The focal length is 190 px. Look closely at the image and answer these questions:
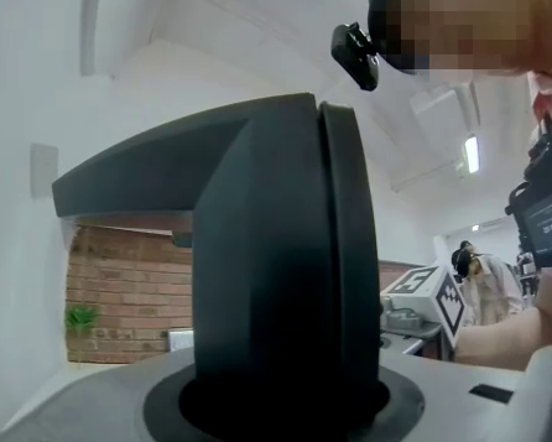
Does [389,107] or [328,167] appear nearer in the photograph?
[328,167]

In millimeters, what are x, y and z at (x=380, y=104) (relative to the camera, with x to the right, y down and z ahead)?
(1226, -1431, 1914)

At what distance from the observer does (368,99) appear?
1.89 meters

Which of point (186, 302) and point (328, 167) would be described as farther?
point (186, 302)

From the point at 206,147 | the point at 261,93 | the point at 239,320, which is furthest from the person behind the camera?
the point at 261,93

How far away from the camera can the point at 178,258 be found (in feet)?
3.17

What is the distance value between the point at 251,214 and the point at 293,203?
0.055 feet

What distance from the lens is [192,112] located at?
1.08 meters

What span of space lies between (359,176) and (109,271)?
112.4 cm

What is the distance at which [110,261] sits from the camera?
756 mm

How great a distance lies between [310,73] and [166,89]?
1410 mm

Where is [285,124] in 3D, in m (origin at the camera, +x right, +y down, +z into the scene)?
(0.004, -0.043, 0.079)

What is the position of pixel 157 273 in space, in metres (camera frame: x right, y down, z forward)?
(-0.632, 0.262, 0.876)

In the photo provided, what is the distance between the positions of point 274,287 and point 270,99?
8.6 centimetres

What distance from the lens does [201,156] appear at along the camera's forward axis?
8.5 cm

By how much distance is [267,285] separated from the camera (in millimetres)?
66

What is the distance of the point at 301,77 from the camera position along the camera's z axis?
1.74m

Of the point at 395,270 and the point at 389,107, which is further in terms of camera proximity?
the point at 395,270

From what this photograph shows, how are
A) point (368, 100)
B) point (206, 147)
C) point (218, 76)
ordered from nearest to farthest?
1. point (206, 147)
2. point (218, 76)
3. point (368, 100)

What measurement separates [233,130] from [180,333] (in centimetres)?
106.8

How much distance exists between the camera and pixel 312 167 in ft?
0.24

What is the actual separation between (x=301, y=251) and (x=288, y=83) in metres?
2.29

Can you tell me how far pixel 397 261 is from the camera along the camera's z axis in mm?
2353
